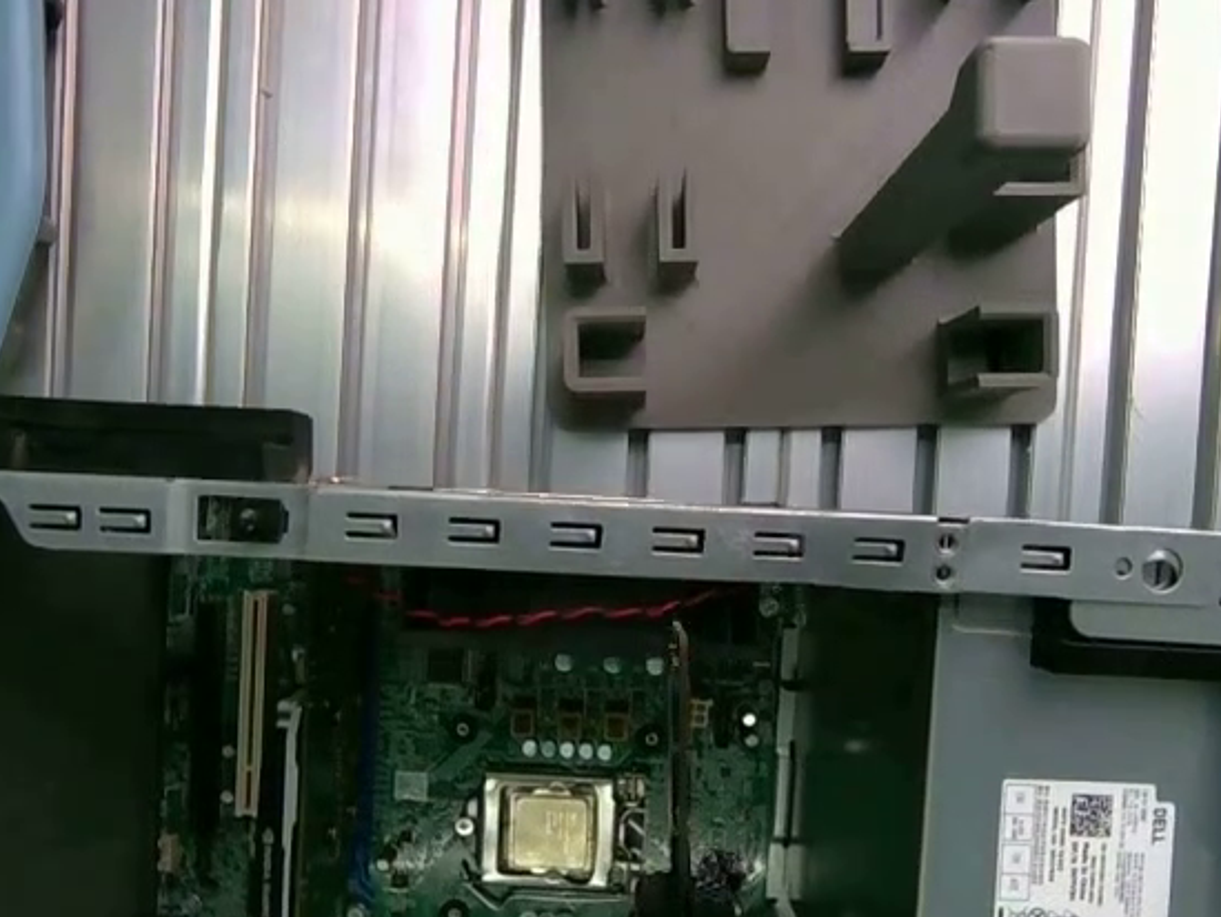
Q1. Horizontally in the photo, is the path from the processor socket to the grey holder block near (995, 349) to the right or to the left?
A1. right

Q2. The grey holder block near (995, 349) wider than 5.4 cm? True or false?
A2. false

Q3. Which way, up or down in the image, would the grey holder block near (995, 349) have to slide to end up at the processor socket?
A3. down

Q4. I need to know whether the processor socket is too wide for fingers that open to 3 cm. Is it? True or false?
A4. true

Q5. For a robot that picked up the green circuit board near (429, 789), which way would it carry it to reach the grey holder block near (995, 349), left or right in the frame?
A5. right

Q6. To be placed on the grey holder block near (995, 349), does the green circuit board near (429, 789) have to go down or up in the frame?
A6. up

